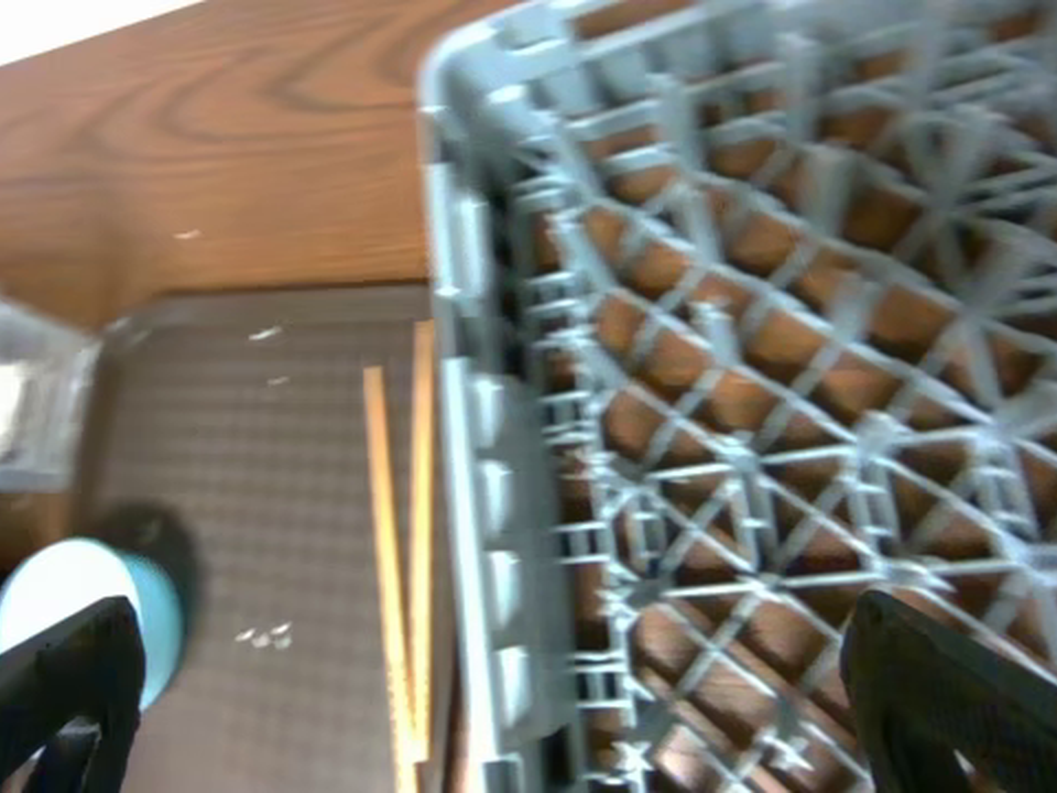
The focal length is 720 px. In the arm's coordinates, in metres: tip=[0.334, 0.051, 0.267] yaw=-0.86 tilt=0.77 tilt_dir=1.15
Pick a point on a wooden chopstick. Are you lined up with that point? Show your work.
Wooden chopstick: at (375, 397)
Where the gripper would land if lowered vertically: (714, 601)
Gap right in the picture ≈ -0.188 m
Gap up in the picture ≈ 0.113 m
Picture right, in the arm's axes = (cos(yaw), sin(yaw)) = (cos(-0.86), sin(-0.86)) = (0.652, -0.758)
Picture up, in the arm's axes = (-sin(yaw), cos(yaw)) = (0.758, 0.652)
Move = gap right × picture right + gap up × picture up = -0.188 × (0.652, -0.758) + 0.113 × (0.758, 0.652) = (-0.037, 0.216) m
New position = tip + move = (0.334, 0.051) + (-0.037, 0.216) = (0.297, 0.267) m
Length of the move = √((-0.037)² + 0.216²) = 0.219 m
Lined up (within 0.02 m)? 0.219 ≥ 0.02, so no
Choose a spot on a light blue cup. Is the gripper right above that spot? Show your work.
Light blue cup: at (75, 573)
Where the gripper would land if lowered vertically: (714, 601)
Gap right in the picture ≈ -0.374 m
Gap up in the picture ≈ 0.008 m
Picture right, in the arm's axes = (cos(yaw), sin(yaw)) = (cos(-0.86), sin(-0.86)) = (0.652, -0.758)
Picture up, in the arm's axes = (-sin(yaw), cos(yaw)) = (0.758, 0.652)
Move = gap right × picture right + gap up × picture up = -0.374 × (0.652, -0.758) + 0.008 × (0.758, 0.652) = (-0.238, 0.289) m
New position = tip + move = (0.334, 0.051) + (-0.238, 0.289) = (0.096, 0.340) m
Length of the move = √((-0.238)² + 0.289²) = 0.374 m
Lined up (within 0.02 m)? 0.374 ≥ 0.02, so no
